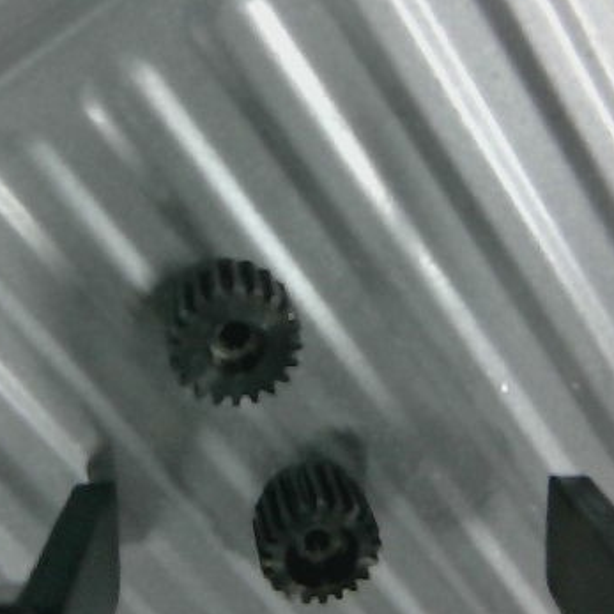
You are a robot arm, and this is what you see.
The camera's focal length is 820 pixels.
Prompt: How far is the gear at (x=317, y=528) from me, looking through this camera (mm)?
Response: approx. 142 mm

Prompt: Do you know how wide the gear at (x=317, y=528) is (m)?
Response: approx. 0.02 m

